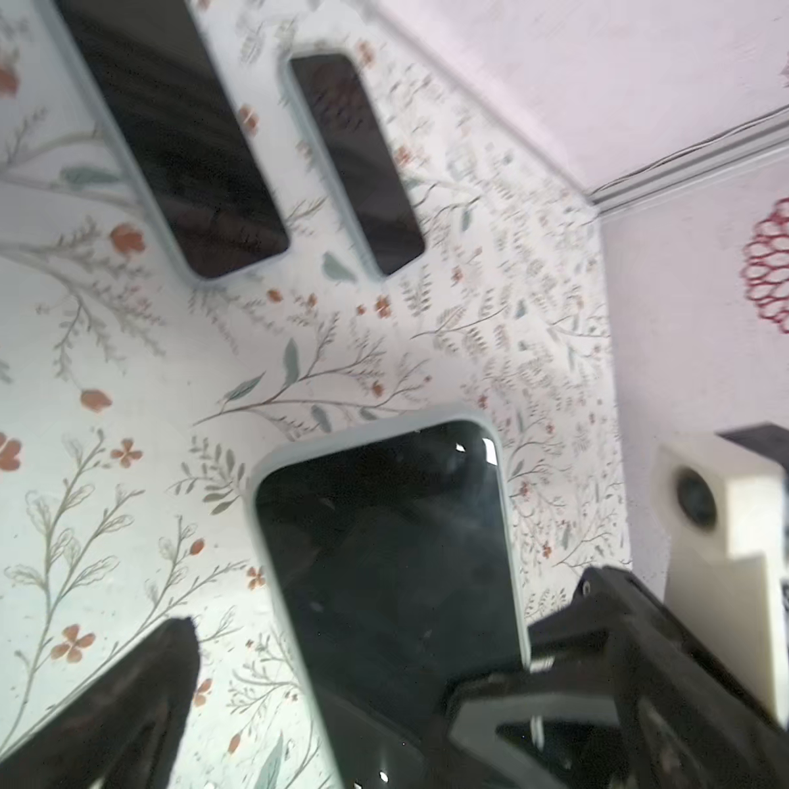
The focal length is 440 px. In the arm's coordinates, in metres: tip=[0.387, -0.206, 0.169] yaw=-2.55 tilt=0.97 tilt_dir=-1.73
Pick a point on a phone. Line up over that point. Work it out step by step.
Phone: pixel (144, 64)
Where the gripper would land: (284, 605)
Offset right in the image ≈ -0.026 m
Offset up in the image ≈ 0.225 m
Image right, in the arm's axes = (cos(yaw), sin(yaw)) = (cos(-2.55), sin(-2.55)) = (-0.830, -0.558)
Image up, in the arm's axes = (-sin(yaw), cos(yaw)) = (0.558, -0.830)
Move = offset right · image right + offset up · image up = -0.026 · (-0.830, -0.558) + 0.225 · (0.558, -0.830) = (0.147, -0.172) m
Goal = tip + move = (0.387, -0.206) + (0.147, -0.172) = (0.534, -0.378) m
Distance to move = √(0.147² + (-0.172)²) = 0.226 m
Lined up already (within 0.02 m)? 0.226 ≥ 0.02, so no
